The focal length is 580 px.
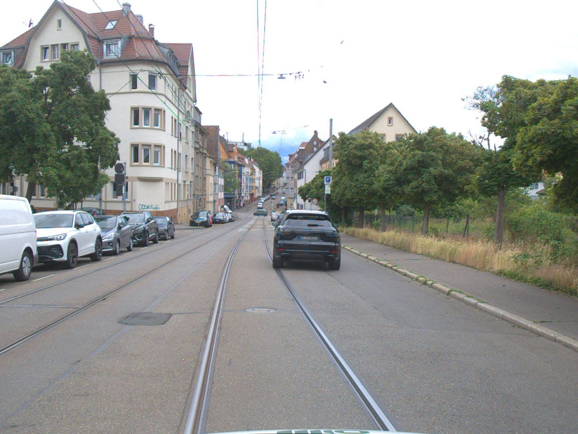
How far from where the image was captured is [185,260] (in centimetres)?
1849

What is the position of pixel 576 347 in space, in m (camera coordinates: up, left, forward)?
(-1.66, -3.83, 7.78)

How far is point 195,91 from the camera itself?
7717cm

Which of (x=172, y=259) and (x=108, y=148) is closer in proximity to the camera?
(x=172, y=259)

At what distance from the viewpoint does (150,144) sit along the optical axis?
2158 inches

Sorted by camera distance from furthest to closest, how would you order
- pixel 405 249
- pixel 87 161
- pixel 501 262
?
pixel 87 161
pixel 405 249
pixel 501 262

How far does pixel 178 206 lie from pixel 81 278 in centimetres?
5244

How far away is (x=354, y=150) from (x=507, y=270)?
17776 mm

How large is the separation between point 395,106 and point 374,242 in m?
38.6

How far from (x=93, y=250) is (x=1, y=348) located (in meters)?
12.4

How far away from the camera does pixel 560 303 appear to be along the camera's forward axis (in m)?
10.8

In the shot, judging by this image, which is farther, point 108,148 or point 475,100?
point 108,148

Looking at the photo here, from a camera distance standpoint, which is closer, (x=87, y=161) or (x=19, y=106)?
(x=19, y=106)

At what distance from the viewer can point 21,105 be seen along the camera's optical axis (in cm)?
2605

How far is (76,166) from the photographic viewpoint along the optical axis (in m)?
27.8

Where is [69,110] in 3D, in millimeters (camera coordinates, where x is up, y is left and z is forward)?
(4782, 10338, 27566)

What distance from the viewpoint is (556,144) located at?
1082 centimetres

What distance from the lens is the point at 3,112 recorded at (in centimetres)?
2535

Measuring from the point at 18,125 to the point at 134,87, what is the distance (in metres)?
36.4

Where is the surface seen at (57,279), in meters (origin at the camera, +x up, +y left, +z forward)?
(-1.38, 5.38, 13.63)

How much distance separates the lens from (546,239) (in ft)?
50.7

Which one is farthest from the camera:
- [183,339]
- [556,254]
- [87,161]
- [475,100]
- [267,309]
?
[87,161]

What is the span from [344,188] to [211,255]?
19.1m
